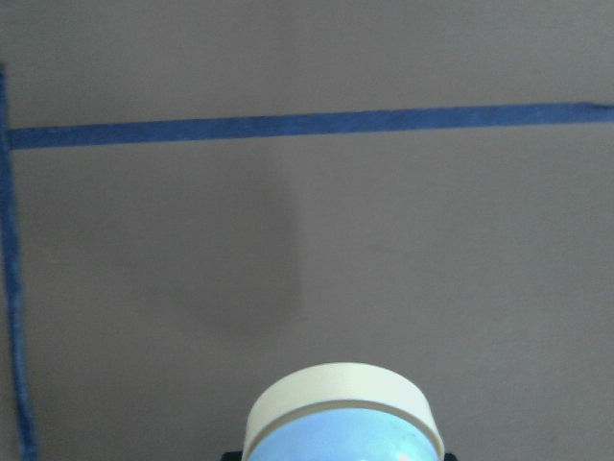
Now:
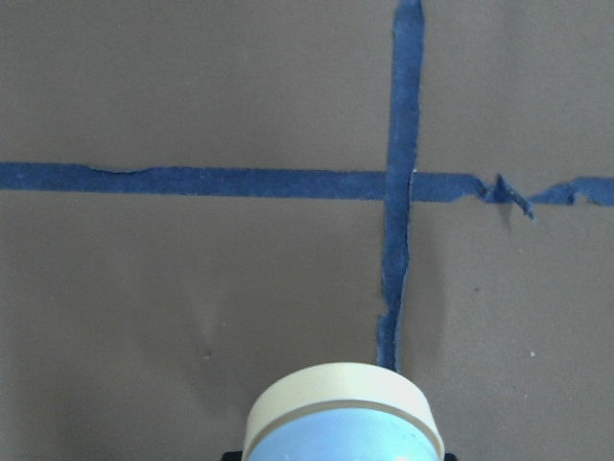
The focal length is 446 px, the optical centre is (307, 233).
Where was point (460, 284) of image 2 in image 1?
out of view
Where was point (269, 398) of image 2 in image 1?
moved
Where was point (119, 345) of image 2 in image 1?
[601, 239]
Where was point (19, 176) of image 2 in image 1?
[538, 116]
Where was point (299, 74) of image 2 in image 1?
out of view
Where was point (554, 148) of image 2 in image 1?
out of view
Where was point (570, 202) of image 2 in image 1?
out of view
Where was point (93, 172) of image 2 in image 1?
[593, 109]
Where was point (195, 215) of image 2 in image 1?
out of view
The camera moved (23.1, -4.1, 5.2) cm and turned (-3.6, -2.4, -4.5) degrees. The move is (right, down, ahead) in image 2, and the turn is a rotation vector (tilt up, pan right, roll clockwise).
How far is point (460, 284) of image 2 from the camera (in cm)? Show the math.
In image 1: out of view, so can't triangulate
Depth: about 15.8 cm
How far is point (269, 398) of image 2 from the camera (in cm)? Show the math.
In image 1: it moved, so can't triangulate
Depth: about 12.5 cm
